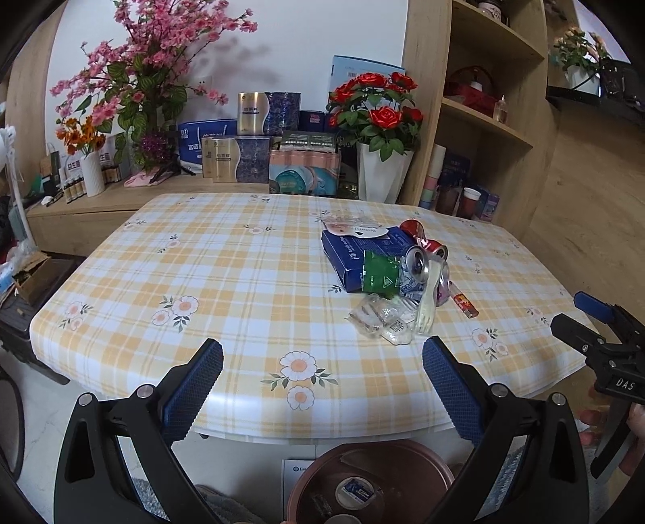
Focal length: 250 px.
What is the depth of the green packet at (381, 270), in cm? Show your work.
Actual span: about 5.2 cm
Opposite edges: (380, 294), (382, 255)
Span in pixels = sqrt((382 - 380)^2 + (294 - 255)^2) = 39 px
Distance from the camera = focal length * actual span / span in pixels = 250 * 5.2 / 39 = 33.3 cm
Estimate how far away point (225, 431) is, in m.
0.193
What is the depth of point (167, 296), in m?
0.302
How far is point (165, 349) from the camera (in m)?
0.234
